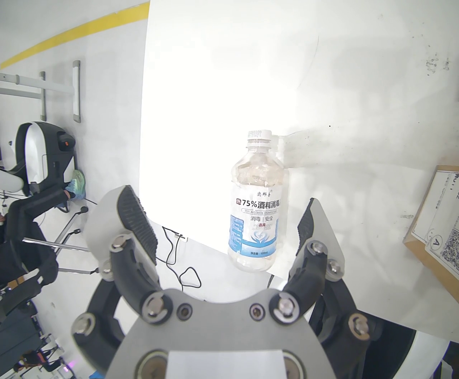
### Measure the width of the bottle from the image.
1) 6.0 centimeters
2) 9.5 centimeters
1)

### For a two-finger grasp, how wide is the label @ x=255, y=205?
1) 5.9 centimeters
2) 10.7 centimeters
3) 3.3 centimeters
1)

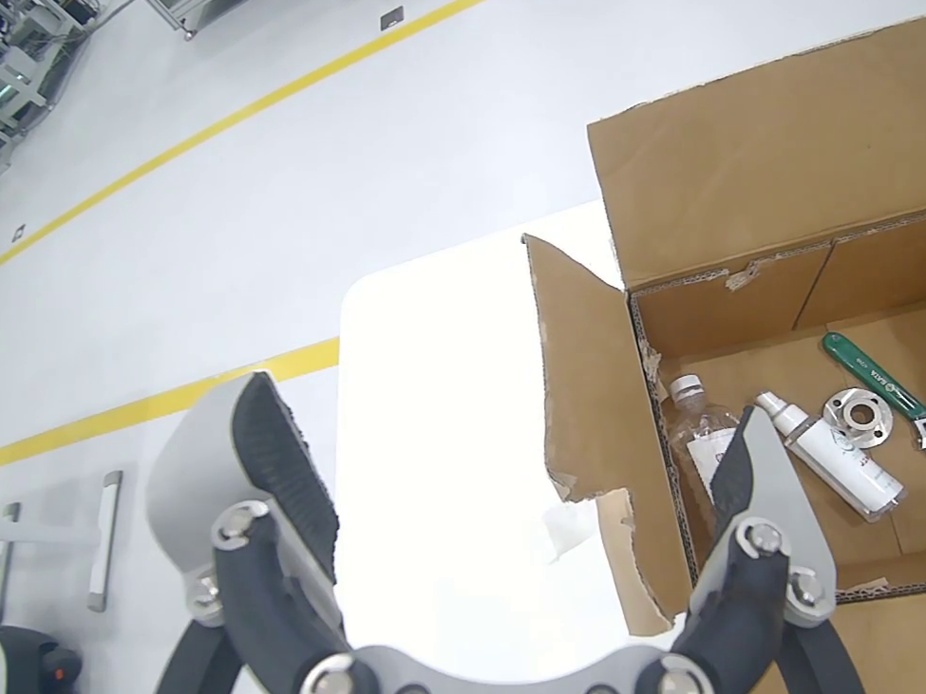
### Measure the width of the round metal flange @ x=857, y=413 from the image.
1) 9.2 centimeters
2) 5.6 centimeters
2)

